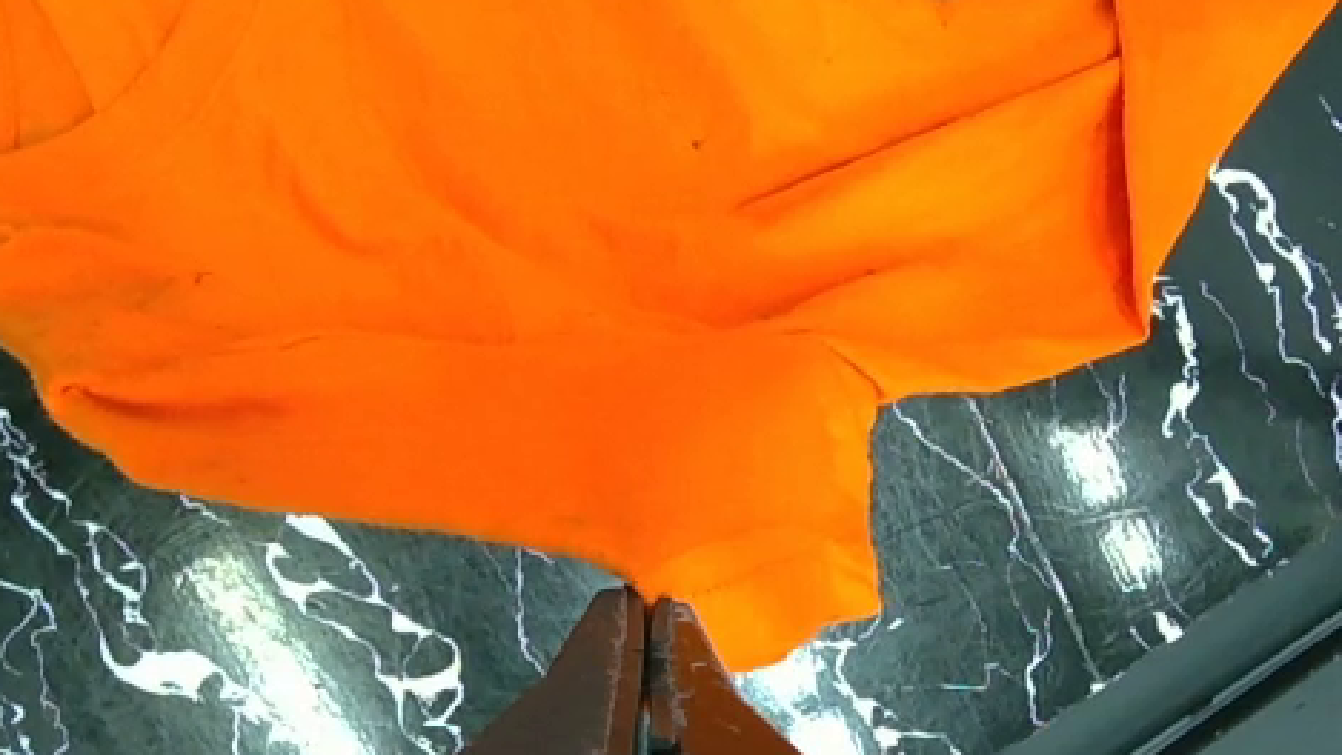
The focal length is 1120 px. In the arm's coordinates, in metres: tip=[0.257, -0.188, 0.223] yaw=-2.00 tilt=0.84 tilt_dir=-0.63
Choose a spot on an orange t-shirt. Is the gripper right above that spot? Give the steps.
Orange t-shirt: pixel (608, 155)
Where the gripper would land: (517, 509)
Gap right in the image ≈ 0.029 m
Gap up in the image ≈ 0.109 m
Image right, in the arm's axes = (cos(yaw), sin(yaw)) = (cos(-2.00), sin(-2.00)) = (-0.416, -0.909)
Image up, in the arm's axes = (-sin(yaw), cos(yaw)) = (0.909, -0.416)
Move = gap right × image right + gap up × image up = 0.029 × (-0.416, -0.909) + 0.109 × (0.909, -0.416) = (0.087, -0.072) m
Goal = tip + move = (0.257, -0.188) + (0.087, -0.072) = (0.344, -0.260) m
Length of the move = √(0.087² + (-0.072)²) = 0.113 m
Lined up (within 0.02 m)? 0.113 ≥ 0.02, so no
